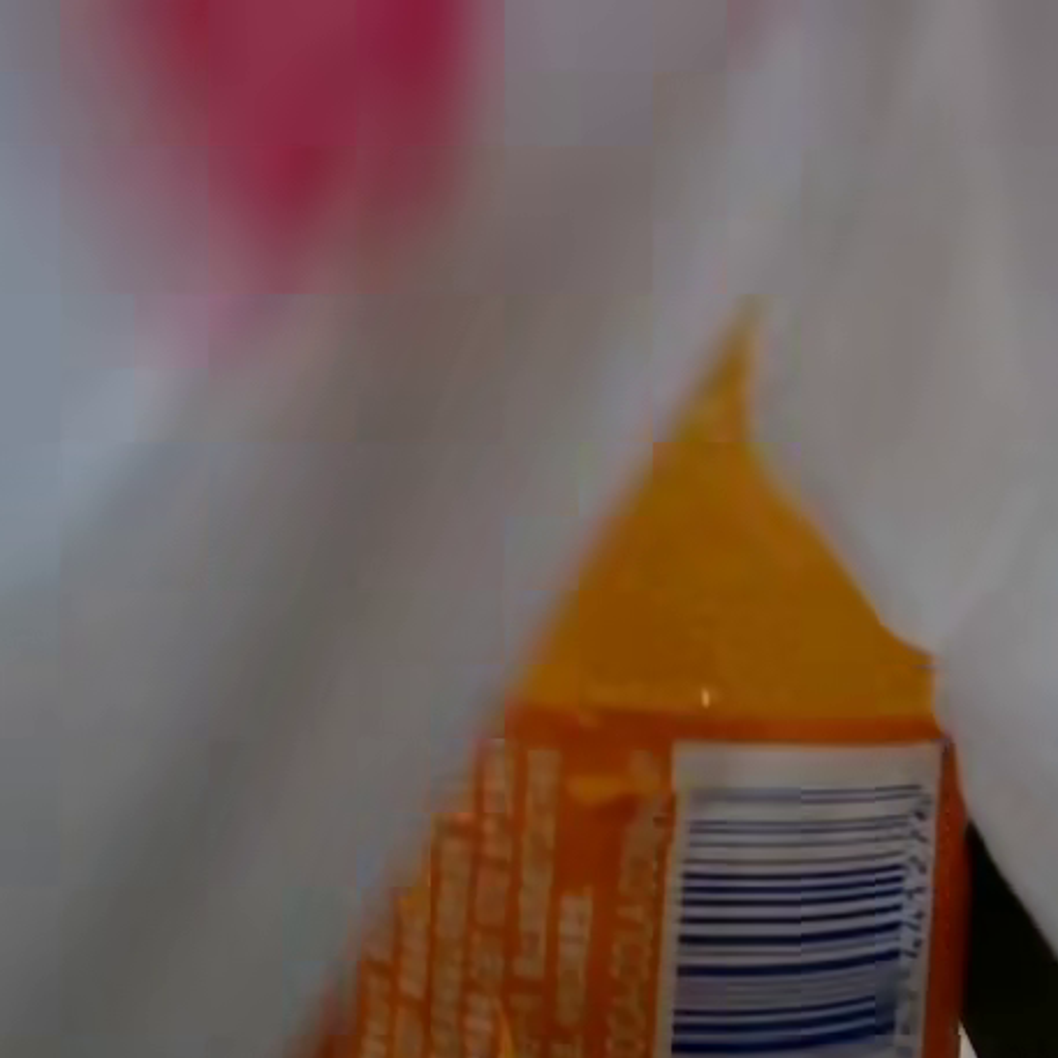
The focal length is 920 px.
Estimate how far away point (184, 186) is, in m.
0.087
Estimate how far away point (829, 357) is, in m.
0.090
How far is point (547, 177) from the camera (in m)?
0.101
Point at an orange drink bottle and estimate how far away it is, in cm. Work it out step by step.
Pixel: (737, 695)
Edge pixels: (505, 716), (961, 982)
Span in pixels = √((961 − 505)² + (982 − 716)²) = 528 px
True span ≈ 4.1 cm
Distance from the camera = focal length × true span ÷ span in pixels = 920 × 4.1 ÷ 528 = 7.1 cm
